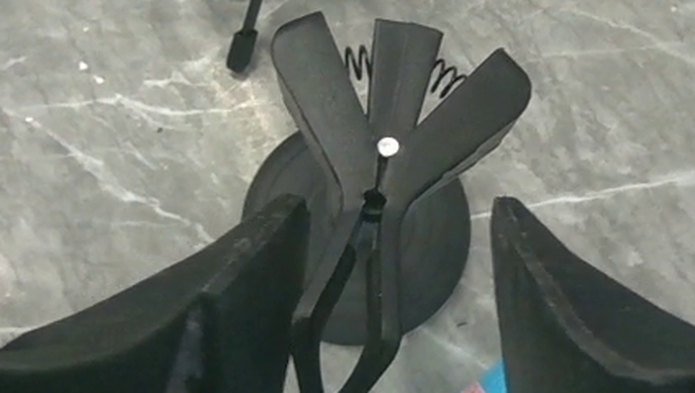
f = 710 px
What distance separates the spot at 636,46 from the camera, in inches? Maybe 14 inches.
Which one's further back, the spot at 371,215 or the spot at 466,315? The spot at 466,315 is further.
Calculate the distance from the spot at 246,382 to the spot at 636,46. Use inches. It's about 13 inches.
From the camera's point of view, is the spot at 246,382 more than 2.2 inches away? yes
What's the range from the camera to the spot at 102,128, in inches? Close to 14 inches.
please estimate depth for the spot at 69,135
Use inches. The spot at 69,135 sits about 14 inches away.
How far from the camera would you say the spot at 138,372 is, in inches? Maybe 3 inches.
